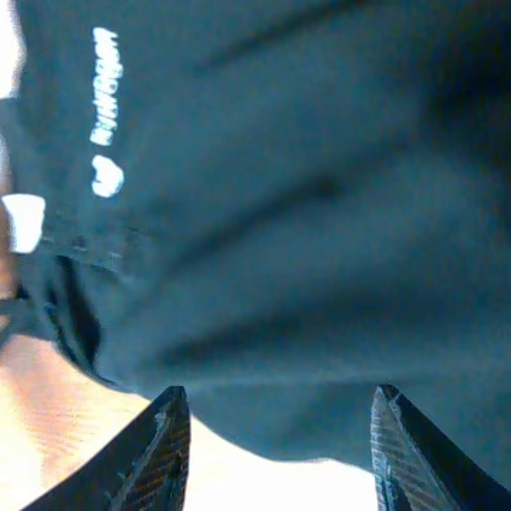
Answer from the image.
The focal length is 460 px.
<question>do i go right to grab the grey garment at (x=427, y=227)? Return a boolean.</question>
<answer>true</answer>
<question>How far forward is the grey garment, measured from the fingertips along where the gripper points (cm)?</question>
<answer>about 8.0cm</answer>
